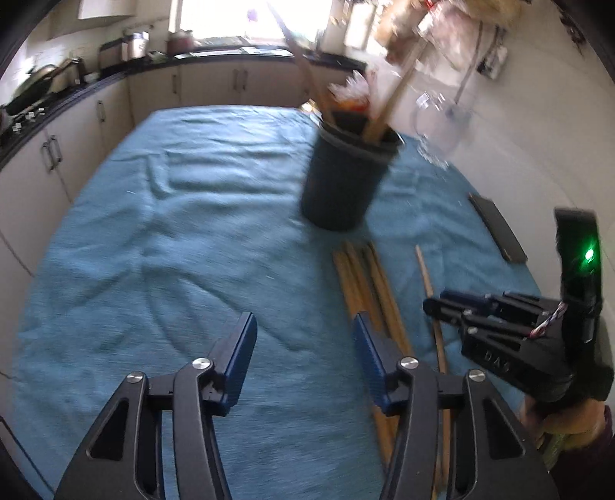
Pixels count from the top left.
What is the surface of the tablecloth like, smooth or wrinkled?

Wrinkled

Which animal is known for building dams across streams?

The beaver

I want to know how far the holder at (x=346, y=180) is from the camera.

0.187 meters

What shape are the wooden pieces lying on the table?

Long, thin and straight

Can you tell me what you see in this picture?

I see a kitchen with a table covered in blue cloth, with wooden sticks lying on it and standing in a dark container, while a hand holds a black gripper at the right.

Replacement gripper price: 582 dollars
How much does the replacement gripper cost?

582 dollars

